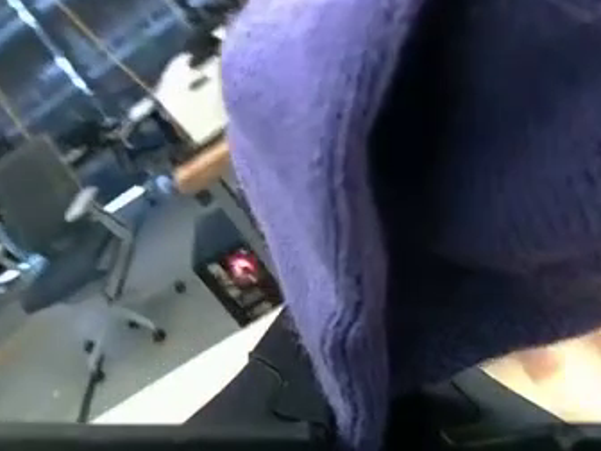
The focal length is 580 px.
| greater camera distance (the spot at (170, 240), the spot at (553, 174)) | The spot at (170, 240) |
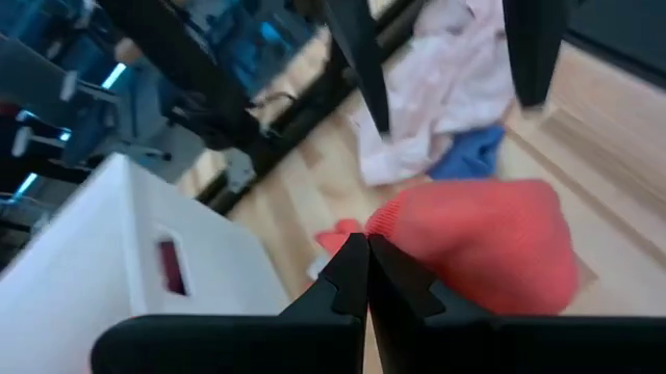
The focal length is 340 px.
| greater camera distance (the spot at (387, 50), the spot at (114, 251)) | The spot at (387, 50) |
